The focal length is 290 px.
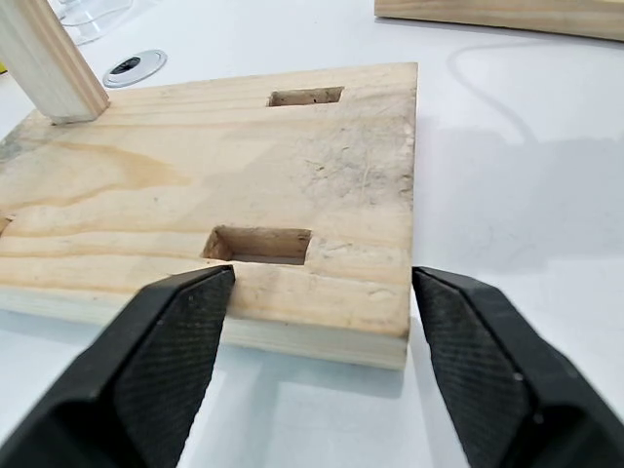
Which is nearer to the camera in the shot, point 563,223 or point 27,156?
point 563,223

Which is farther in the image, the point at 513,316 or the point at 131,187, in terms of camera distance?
the point at 131,187

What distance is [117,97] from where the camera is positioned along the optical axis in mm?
178

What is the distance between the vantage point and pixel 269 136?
0.135 meters

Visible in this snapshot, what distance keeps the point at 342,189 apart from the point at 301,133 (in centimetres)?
4.1

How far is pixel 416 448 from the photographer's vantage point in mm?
91

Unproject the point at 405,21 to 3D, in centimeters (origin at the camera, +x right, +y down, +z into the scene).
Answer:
(6.9, -18.6, 23.6)

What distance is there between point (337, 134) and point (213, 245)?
71 mm

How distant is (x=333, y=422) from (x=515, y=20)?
269 mm

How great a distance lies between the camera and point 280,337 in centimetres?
9.8

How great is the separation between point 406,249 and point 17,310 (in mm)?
173

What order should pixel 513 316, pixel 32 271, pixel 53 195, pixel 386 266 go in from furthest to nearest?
1. pixel 53 195
2. pixel 32 271
3. pixel 386 266
4. pixel 513 316

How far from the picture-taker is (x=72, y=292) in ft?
0.341

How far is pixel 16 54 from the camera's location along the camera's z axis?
0.482 ft

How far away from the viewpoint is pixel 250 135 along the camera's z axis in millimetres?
138

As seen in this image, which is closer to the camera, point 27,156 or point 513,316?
point 513,316

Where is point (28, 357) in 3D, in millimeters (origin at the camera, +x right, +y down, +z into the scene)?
(-123, 43, 123)

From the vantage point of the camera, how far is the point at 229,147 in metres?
0.135

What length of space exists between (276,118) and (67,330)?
13.2 cm

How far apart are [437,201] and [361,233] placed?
0.201 ft

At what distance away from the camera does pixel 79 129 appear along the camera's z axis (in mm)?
166

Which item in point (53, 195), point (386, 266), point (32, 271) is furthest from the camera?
point (53, 195)

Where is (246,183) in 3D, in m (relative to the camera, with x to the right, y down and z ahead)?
(-0.030, -0.029, 0.121)
